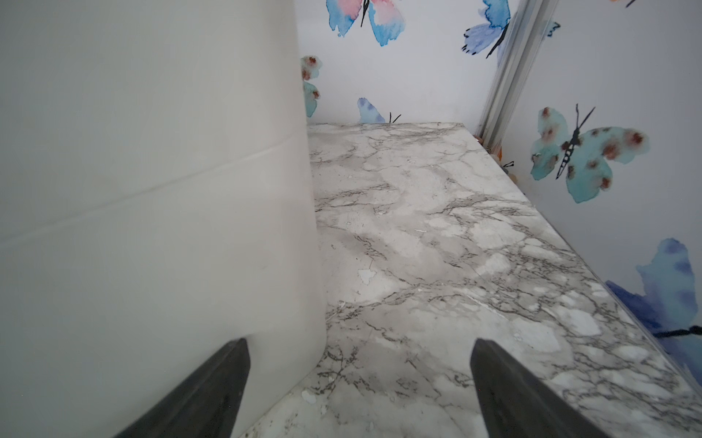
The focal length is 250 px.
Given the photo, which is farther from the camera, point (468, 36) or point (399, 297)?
point (468, 36)

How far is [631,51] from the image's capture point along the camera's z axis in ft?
0.833

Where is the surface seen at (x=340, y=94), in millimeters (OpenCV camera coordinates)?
(-18, -198, 425)

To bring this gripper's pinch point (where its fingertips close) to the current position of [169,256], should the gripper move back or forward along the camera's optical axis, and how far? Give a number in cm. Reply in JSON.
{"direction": "back", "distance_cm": 1.8}

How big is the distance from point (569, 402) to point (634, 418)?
0.037 metres

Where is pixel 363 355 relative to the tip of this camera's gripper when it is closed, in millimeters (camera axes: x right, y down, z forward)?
(4, 40, 78)

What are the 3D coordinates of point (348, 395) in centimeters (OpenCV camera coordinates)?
(-0.2, 10.6, 15.6)

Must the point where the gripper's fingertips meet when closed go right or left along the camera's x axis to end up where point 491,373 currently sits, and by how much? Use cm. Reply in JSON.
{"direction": "right", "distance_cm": 4.4}

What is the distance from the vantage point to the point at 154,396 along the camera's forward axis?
0.090 m

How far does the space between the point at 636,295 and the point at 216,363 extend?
376mm

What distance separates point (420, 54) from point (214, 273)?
430 millimetres

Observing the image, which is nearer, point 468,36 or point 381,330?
point 381,330

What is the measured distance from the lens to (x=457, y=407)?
15.3 centimetres

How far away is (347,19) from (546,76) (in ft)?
0.986

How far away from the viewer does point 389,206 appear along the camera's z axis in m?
0.287

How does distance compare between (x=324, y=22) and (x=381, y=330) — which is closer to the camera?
(x=381, y=330)

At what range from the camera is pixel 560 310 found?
0.658 feet

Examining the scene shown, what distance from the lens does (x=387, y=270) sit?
22.4cm

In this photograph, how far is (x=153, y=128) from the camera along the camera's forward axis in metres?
0.062

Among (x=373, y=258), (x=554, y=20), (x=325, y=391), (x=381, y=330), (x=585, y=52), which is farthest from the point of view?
(x=554, y=20)

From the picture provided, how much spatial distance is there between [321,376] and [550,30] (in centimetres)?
49.2

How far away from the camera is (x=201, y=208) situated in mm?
78

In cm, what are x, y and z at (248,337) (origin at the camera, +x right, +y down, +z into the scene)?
(-4.7, 5.2, 11.3)

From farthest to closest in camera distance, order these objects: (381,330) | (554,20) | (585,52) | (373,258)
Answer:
1. (554,20)
2. (585,52)
3. (373,258)
4. (381,330)

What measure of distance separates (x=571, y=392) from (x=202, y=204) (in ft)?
0.771

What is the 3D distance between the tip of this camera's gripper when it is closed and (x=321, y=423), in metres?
0.084

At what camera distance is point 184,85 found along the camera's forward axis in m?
0.064
